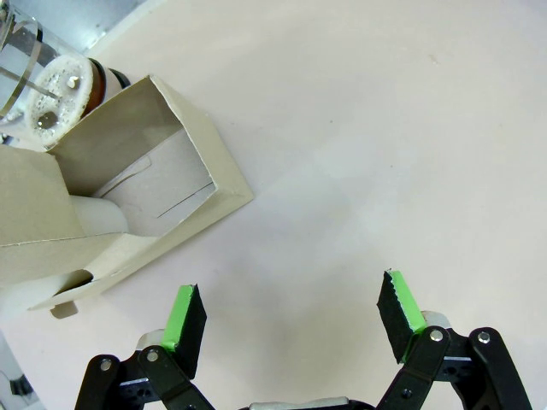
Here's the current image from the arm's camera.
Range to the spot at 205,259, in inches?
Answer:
9.8 in
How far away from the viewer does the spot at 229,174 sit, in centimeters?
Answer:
20.3 cm
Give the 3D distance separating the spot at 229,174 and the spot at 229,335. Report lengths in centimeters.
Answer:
13.4 cm
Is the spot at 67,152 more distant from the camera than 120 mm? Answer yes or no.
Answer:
Yes
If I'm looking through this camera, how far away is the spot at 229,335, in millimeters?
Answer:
242 mm
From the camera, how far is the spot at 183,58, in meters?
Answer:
0.262 m
